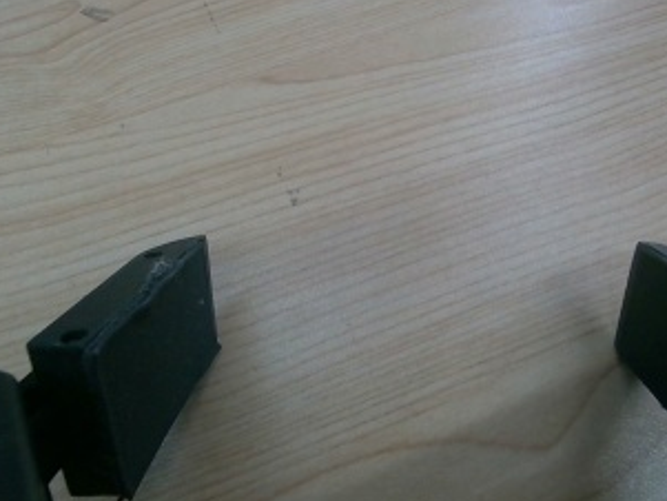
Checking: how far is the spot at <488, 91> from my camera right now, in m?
0.126
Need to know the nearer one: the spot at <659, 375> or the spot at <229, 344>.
spot at <659, 375>
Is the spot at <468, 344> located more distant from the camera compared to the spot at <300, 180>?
No.
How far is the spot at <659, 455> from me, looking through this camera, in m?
0.085
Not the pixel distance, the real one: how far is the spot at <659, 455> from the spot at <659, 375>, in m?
0.021
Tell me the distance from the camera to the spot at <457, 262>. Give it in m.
0.105
